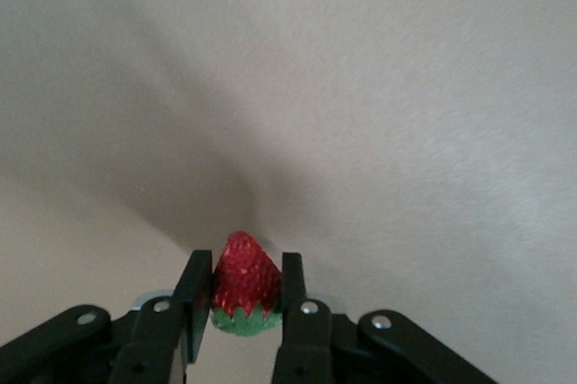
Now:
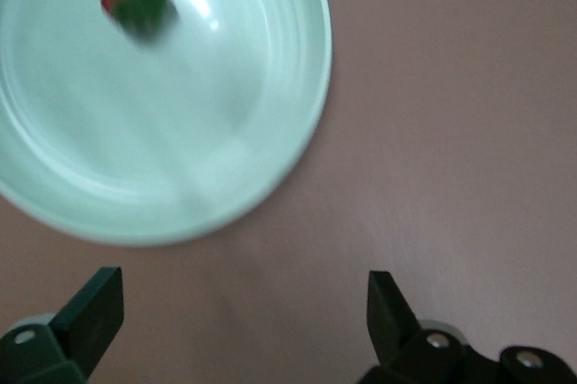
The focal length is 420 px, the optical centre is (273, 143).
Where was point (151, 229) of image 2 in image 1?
out of view
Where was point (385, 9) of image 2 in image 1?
out of view
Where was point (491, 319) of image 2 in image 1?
out of view
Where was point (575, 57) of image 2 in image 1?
out of view
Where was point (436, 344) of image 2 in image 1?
on the gripper
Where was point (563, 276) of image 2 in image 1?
out of view
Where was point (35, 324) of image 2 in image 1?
on the gripper
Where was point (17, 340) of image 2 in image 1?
on the gripper
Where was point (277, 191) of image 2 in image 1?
out of view
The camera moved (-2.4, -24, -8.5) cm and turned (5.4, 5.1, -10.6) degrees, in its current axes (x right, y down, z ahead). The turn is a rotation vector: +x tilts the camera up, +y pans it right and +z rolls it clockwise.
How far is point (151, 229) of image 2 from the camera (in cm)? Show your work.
Match in image 1: out of view, so can't triangulate
Depth by eye ~ 22.0 cm
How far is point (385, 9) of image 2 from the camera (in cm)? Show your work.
Match in image 1: out of view, so can't triangulate
Depth by eye ~ 22.7 cm
